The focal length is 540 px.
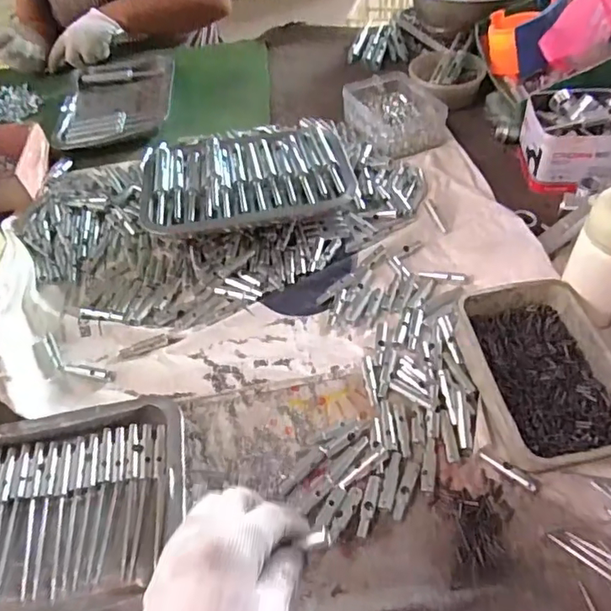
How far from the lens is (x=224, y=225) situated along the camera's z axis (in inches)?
25.90

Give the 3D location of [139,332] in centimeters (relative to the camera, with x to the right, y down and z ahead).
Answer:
(-18.0, 3.0, 58.1)

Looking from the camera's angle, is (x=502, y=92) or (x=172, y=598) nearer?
(x=172, y=598)

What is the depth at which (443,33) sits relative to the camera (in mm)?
948

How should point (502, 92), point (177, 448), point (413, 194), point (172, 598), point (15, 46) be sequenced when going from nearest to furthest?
point (172, 598), point (177, 448), point (413, 194), point (502, 92), point (15, 46)

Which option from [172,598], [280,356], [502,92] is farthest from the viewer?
[502,92]

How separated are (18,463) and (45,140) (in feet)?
1.712

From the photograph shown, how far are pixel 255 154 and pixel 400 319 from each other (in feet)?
1.015

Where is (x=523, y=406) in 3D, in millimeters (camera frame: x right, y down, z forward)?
(190, 88, 467)

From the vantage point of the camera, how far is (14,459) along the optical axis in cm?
48.1

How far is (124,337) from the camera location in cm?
57.8

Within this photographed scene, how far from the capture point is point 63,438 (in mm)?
495

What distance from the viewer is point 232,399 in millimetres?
521

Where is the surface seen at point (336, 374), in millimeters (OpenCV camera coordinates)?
(30, 69, 530)

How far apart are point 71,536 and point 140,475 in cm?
7.0

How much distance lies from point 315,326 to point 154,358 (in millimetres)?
171

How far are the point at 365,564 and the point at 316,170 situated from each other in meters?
0.452

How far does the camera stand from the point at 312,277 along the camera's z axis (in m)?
0.614

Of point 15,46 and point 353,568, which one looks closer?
point 353,568

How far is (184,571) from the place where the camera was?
0.290m

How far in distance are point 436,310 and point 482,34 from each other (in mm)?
511

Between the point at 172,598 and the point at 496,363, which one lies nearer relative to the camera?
the point at 172,598

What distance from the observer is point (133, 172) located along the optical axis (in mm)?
773
